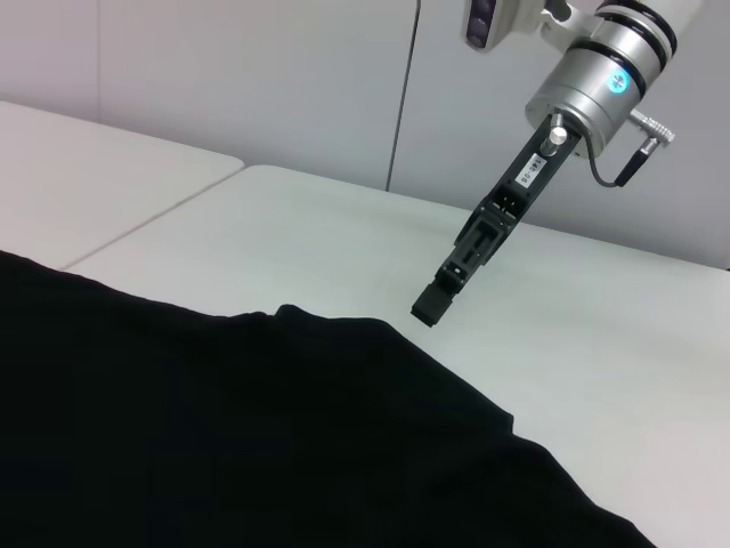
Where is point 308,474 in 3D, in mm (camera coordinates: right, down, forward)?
(-25, 101, 357)

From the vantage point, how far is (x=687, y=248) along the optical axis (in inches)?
30.71

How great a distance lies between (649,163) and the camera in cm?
75.6

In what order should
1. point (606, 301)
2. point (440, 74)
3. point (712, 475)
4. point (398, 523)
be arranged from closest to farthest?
point (398, 523) < point (712, 475) < point (606, 301) < point (440, 74)

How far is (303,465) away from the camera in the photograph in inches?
14.27

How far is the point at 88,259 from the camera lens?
547mm

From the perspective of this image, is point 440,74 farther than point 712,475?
Yes

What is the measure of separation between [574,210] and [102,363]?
564mm

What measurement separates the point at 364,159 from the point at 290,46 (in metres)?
0.152

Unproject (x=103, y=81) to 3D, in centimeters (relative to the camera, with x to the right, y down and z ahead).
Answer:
(-31.1, -24.2, 86.1)

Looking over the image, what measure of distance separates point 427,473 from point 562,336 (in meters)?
0.229

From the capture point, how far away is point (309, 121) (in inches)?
32.41

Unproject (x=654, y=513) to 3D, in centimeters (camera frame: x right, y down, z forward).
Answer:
(16.0, 12.7, 37.8)

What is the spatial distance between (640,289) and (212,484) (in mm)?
474

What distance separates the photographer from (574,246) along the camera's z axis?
746mm

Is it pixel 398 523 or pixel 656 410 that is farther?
pixel 656 410

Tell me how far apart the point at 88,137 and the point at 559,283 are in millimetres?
554

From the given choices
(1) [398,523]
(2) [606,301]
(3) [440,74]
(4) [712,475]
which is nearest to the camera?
(1) [398,523]

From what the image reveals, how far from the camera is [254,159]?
857mm

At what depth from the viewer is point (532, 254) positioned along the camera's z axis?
0.707 metres

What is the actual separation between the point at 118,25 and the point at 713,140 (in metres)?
0.679

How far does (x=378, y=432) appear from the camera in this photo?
0.392m

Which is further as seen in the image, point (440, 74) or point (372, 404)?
point (440, 74)
